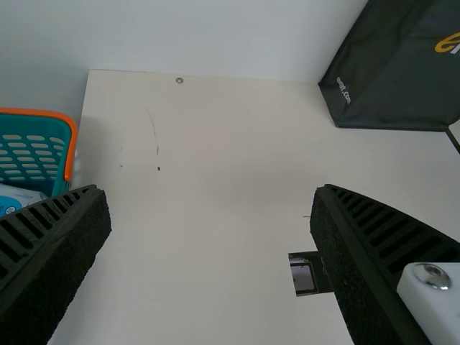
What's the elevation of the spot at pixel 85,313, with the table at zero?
about 0.0 centimetres
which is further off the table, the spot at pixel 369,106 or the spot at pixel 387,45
the spot at pixel 387,45
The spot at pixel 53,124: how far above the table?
about 3.0 centimetres
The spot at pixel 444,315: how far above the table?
about 34.6 centimetres
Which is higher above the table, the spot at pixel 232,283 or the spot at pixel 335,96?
the spot at pixel 335,96
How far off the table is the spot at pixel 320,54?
about 7.1 centimetres
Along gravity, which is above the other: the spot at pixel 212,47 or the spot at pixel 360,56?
the spot at pixel 360,56
